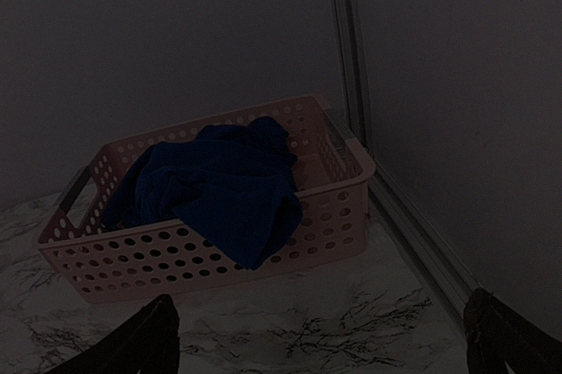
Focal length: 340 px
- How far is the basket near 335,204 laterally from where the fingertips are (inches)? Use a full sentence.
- The left/right displacement of the basket near 335,204 relative to the tool tip is 0.5 inches right.
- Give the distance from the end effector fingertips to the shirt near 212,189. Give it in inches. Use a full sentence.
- The gap between the jaw tips and the shirt near 212,189 is about 5.6 inches.
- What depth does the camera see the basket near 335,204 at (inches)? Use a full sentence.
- The basket near 335,204 appears at a camera distance of 9.3 inches.
